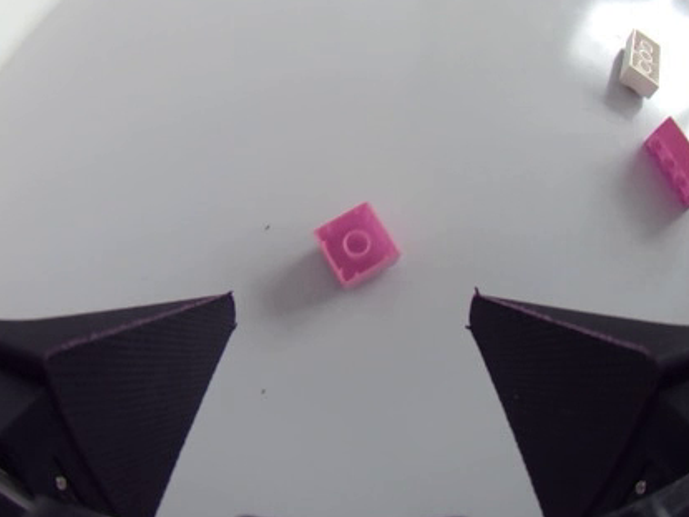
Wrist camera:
- If the robot collected items in top-down order as shown in the photo, which of the small white brick seen at 641,59 or the small red square plastic brick seen at 361,251 would be collected later?
- the small red square plastic brick
- Suppose an object were set at the exact midpoint of the small red square plastic brick seen at 361,251 and the small white brick seen at 641,59. Would it show up right of the small red square plastic brick seen at 361,251 in the image?
- yes
- Seen from the camera, does reaching the small red square plastic brick seen at 361,251 from its left put the hand between the small white brick seen at 641,59 and the small red square plastic brick seen at 361,251?
- no
